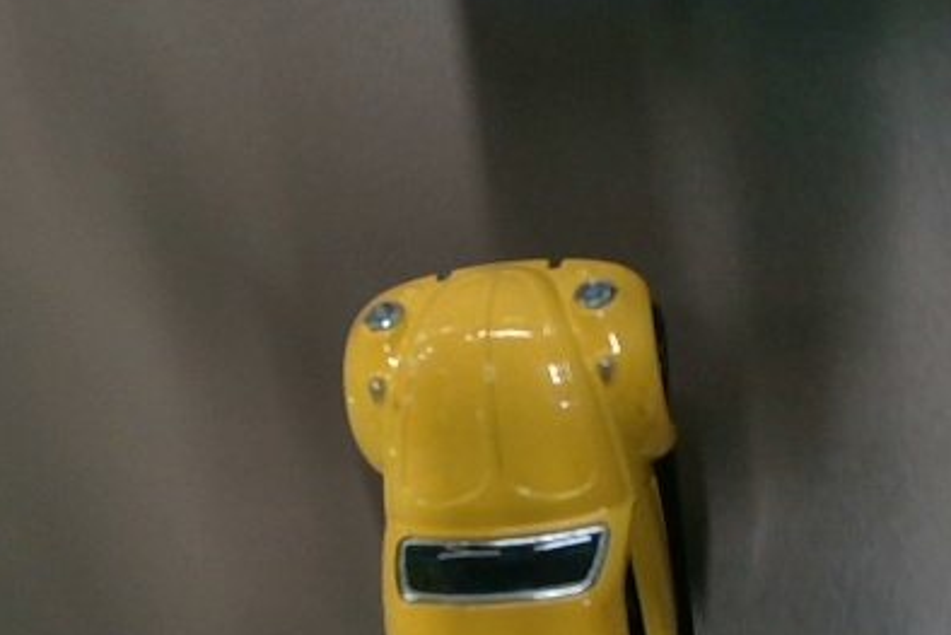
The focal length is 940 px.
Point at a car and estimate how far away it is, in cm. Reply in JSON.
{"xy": [520, 580], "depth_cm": 12.3}
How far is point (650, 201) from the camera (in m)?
0.154
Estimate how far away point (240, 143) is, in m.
0.160
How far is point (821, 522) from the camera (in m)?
0.166
